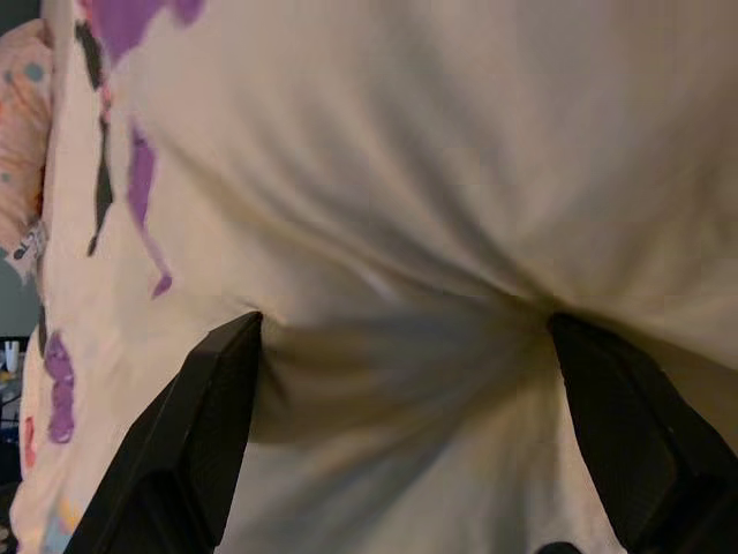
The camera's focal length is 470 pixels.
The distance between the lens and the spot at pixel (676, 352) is 8.7 cm.
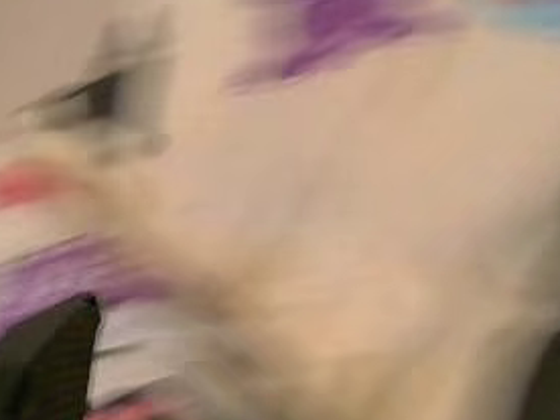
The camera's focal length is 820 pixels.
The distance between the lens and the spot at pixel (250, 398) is 22.0 cm.
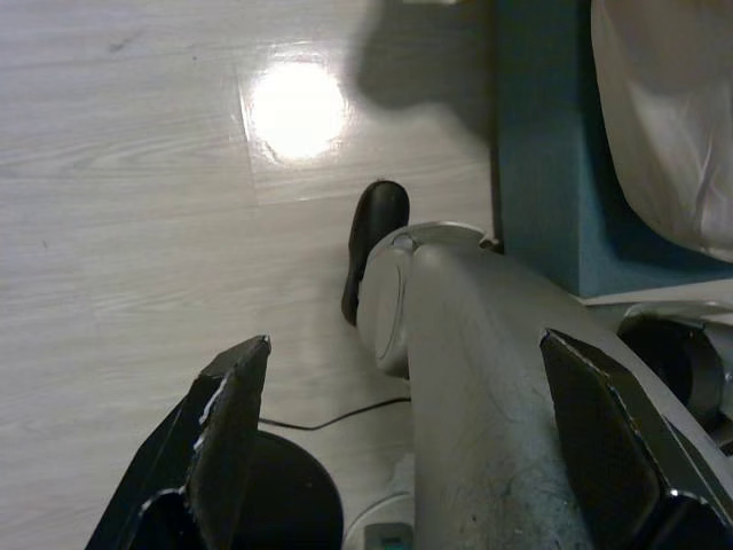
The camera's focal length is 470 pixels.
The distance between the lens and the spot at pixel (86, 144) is 56.6 cm.
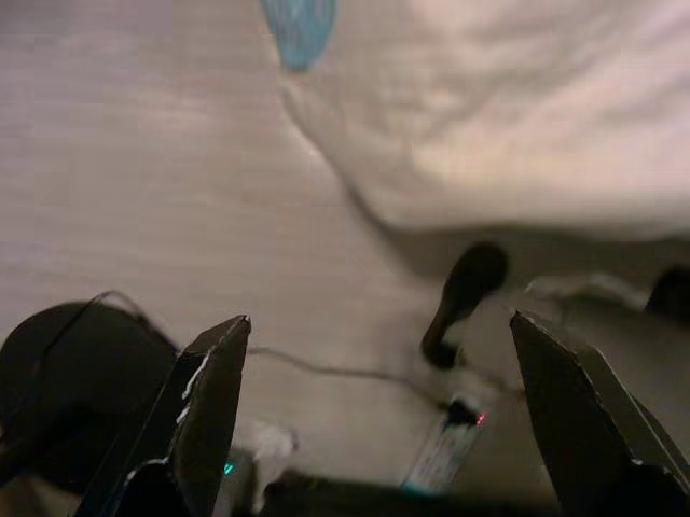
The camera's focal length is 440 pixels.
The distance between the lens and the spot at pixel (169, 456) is 6.9 cm.
